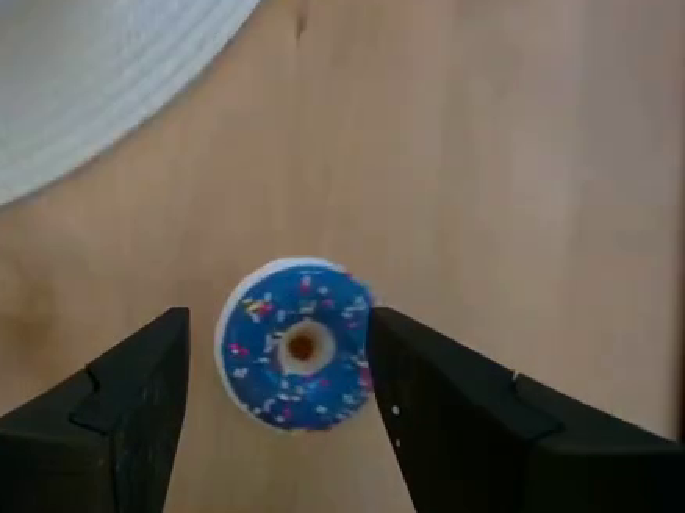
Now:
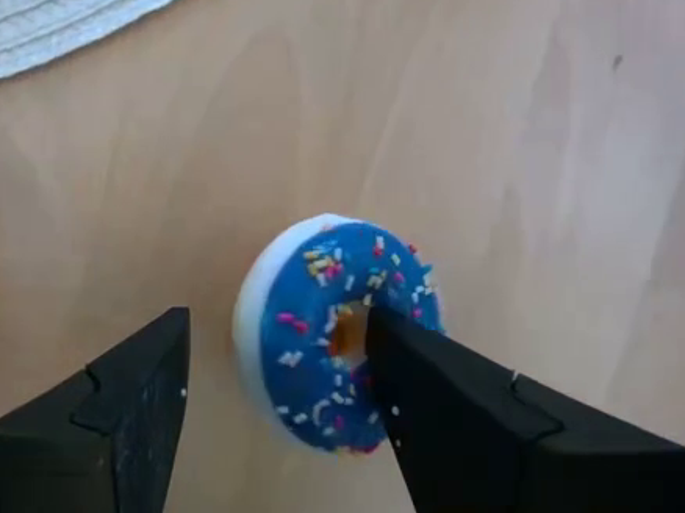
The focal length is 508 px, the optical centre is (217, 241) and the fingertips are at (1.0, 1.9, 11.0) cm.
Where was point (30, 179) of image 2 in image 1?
[78, 252]
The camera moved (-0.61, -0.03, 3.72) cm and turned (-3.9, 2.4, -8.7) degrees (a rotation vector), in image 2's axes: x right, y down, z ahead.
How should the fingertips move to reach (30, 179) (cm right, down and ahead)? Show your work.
Match in image 1: (78, 252)
Lens distortion: small
Without the rotation = (78, 252) rotated by (3.9, -2.4, 8.7) degrees = (57, 194)
Shift in x = 57 - 30 = 27 px
Pixels from centre = 57 - 217 = -160 px
Depth = (focal length * move right - pixels from centre * move ahead) / shift = (508 * (-0.61) - (-160) * 3.72) / 27 = (-309.88 - (-595.2)) / 27 = 285.32 / 27 = 10.6 cm
Right of the camera = (x - centre x) * depth / focal length = (30 - 217) * 10.6 / 508 = -3.9 cm
Down from the camera = (y - centre y) * depth / focal length = (179 - 241) * 10.6 / 508 = -1.3 cm
Offset = (right, down, depth) - fingertips = (-3.9, -1.3, 10.6) - (1.0, 1.9, 11.0) = (-4.9, -3.2, -0.4) cm
Between the fingers? no
